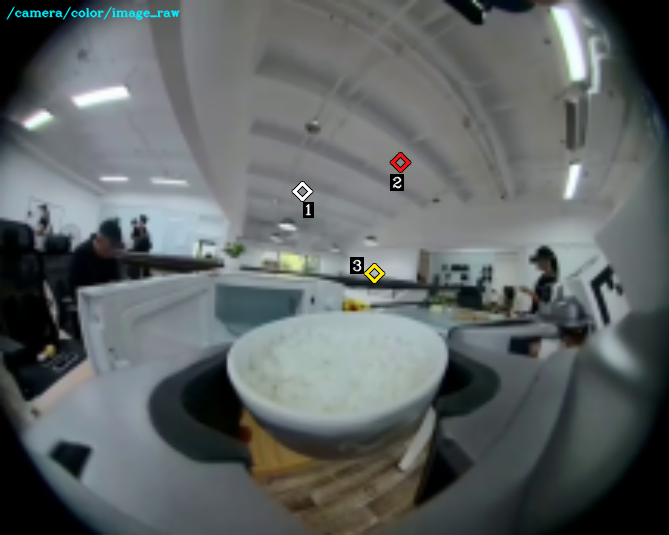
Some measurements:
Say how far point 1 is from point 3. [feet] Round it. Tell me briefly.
Around 13 ft, point to point.

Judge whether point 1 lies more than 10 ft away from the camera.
yep

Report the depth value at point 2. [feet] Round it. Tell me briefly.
Depth: 10 ft.

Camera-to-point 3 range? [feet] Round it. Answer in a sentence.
The depth is 20 ft.

